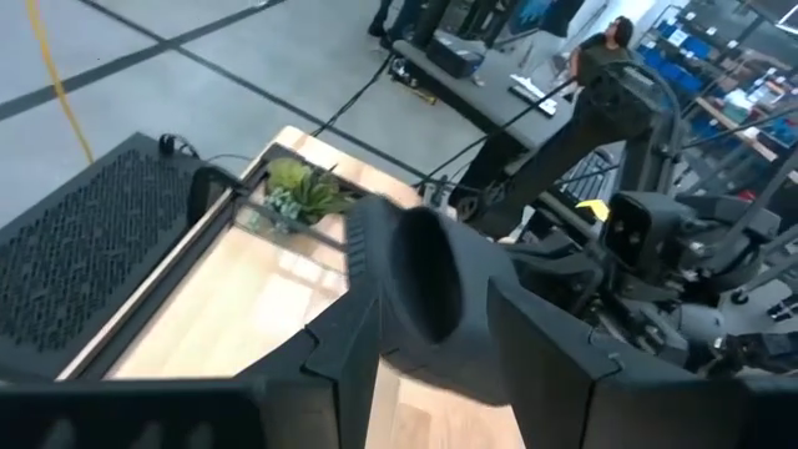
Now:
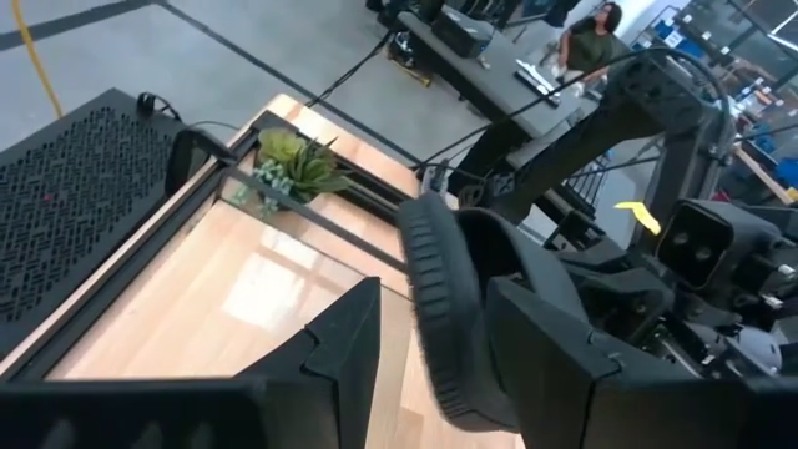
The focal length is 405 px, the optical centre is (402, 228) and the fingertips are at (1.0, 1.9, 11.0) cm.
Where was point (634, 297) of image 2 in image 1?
[571, 277]
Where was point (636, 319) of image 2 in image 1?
[574, 297]
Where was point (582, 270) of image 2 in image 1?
[530, 257]
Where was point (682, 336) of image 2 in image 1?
[615, 309]
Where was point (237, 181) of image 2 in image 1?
[250, 209]
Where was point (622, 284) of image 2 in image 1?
[561, 267]
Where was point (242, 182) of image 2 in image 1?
[255, 209]
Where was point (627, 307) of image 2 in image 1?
[567, 287]
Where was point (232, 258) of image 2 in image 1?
[246, 277]
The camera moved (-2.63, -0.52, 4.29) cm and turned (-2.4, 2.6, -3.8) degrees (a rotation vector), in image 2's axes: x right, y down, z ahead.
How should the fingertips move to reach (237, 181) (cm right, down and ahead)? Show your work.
In image 1: (250, 209)
Lens distortion: small
With the camera's turn undone = (250, 209) rotated by (2.4, -2.6, 3.8) degrees = (230, 181)
Disparity in x = 230 - 237 = -7 px, too small to triangulate
Estimated depth ≈ 32.7 cm
Right of the camera = (x - centre x) · depth / focal length = (237 - 402) · 32.7 / 405 = -13.3 cm
Down from the camera = (y - centre y) · depth / focal length = (181 - 228) · 32.7 / 405 = -3.8 cm
From the fingertips = (right, down, depth) - fingertips = (-13.3, -3.8, 32.7) - (1.0, 1.9, 11.0) = (-14.3, -5.7, 21.7) cm
Between the fingers? no
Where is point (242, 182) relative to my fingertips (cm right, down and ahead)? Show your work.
In image 1: (255, 209)
Lens distortion: small
With the camera's turn undone = (255, 209) rotated by (2.4, -2.6, 3.8) degrees = (236, 181)
Disparity in x = 236 - 242 = -6 px, too small to triangulate
Estimated depth ≈ 33.0 cm
Right of the camera = (x - centre x) · depth / focal length = (242 - 402) · 33.0 / 405 = -13.0 cm
Down from the camera = (y - centre y) · depth / focal length = (182 - 228) · 33.0 / 405 = -3.7 cm
From the fingertips = (right, down, depth) - fingertips = (-13.0, -3.7, 33.0) - (1.0, 1.9, 11.0) = (-14.0, -5.6, 22.0) cm
Between the fingers? no
